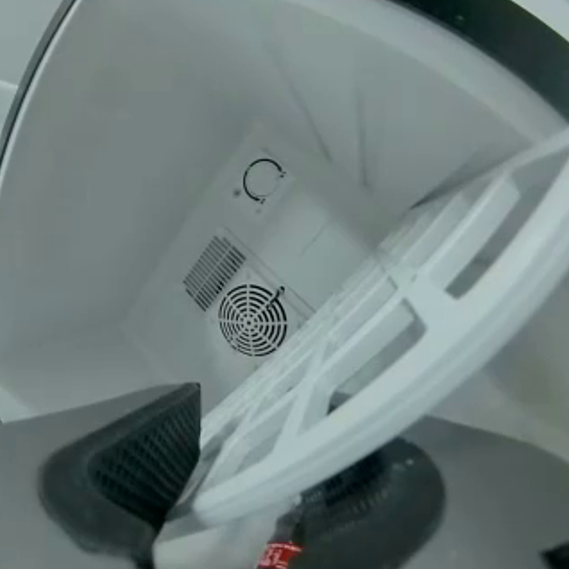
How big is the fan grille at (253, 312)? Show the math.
Physical size ≈ 7.8 cm
Edges: (253, 285), (253, 355)
Size in pixels = 355 − 285 = 70 px
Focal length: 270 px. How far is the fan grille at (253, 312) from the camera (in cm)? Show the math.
Distance = focal length × physical size / size in pixels = 270 × 7.8 / 70 = 30.1 cm
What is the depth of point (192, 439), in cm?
9.8
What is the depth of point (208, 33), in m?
0.116
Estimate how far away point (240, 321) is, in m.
0.287
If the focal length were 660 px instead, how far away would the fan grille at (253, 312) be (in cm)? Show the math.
Distance = focal length × physical size / size in pixels = 660 × 7.8 / 70 = 73.5 cm
